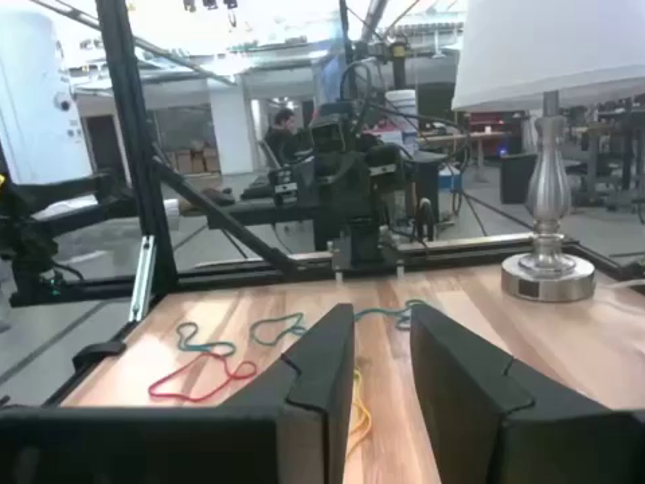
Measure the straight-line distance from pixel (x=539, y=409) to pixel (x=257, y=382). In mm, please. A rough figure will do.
about 40 millimetres

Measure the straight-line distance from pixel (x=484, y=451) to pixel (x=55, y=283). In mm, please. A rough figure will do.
about 906 millimetres

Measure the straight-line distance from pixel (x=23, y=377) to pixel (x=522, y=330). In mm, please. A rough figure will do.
about 2585 millimetres

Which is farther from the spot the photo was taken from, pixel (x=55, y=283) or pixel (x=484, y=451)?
pixel (x=55, y=283)

